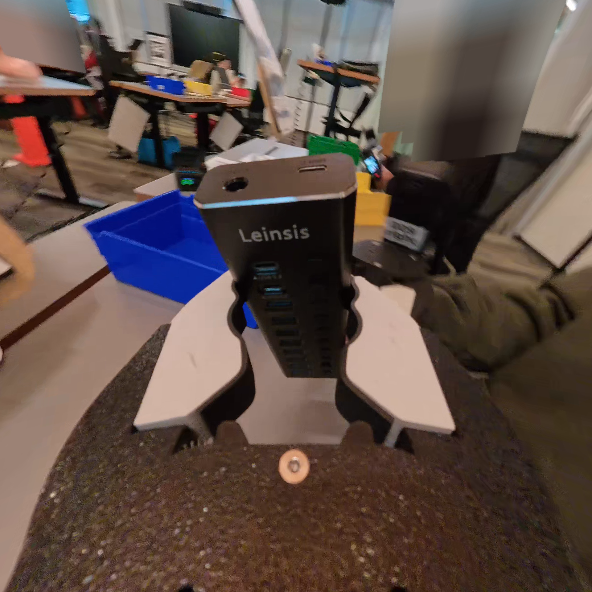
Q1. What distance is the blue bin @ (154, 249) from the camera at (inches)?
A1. 13.5 in

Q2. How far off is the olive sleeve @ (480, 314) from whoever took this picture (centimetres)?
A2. 30.2 cm

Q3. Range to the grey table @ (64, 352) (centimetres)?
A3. 31.7 cm

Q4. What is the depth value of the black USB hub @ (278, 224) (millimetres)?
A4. 81 mm

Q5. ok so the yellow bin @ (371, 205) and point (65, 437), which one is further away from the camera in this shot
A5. the yellow bin @ (371, 205)

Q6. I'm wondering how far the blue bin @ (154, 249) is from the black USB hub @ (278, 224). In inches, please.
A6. 12.8 in

